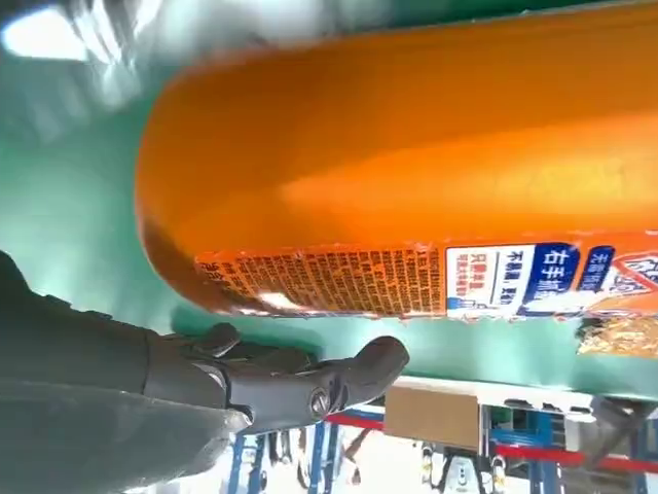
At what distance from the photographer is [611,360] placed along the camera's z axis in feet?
1.58

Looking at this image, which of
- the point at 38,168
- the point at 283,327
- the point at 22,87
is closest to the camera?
the point at 22,87

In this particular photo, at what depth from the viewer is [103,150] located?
0.20m

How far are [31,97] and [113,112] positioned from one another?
0.105 feet

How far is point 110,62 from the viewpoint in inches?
5.58

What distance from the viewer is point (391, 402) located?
1.12 metres

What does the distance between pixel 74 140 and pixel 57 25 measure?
0.08 meters

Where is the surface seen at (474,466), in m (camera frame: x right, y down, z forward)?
(1.110, 1.692, 3.493)

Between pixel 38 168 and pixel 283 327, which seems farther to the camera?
pixel 283 327

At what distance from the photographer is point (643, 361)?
464mm

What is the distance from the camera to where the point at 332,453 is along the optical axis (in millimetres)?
2517

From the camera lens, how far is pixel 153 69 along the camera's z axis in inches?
5.67

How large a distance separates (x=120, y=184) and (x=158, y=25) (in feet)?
0.43

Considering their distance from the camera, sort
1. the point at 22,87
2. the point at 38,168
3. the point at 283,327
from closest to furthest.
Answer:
the point at 22,87 < the point at 38,168 < the point at 283,327

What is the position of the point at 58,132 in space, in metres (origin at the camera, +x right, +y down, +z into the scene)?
(-0.121, -0.051, 0.187)

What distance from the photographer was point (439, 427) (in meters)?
1.06

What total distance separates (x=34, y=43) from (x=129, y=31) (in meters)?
0.04

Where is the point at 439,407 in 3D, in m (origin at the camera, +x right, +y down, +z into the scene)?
(0.261, 0.382, 1.080)

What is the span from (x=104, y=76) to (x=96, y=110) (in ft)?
0.08

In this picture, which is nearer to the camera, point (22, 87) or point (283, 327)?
point (22, 87)

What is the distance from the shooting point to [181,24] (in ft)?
0.41

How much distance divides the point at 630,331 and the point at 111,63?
37.5 cm
